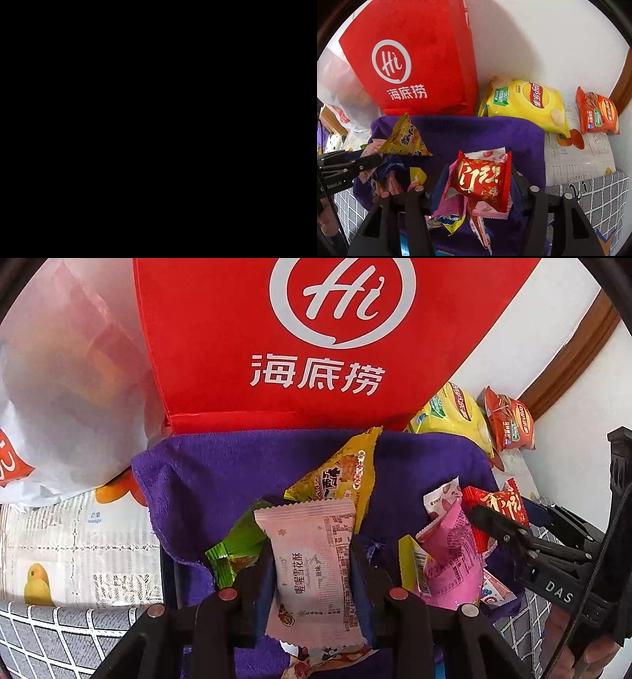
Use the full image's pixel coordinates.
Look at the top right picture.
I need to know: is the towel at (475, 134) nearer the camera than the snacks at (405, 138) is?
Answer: no
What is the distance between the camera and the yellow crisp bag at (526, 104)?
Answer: approx. 8.0 inches
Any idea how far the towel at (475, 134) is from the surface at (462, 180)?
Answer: approx. 4.8 inches
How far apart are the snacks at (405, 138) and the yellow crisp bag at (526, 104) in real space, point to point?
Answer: approx. 8.3 inches
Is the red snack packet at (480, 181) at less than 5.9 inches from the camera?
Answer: yes
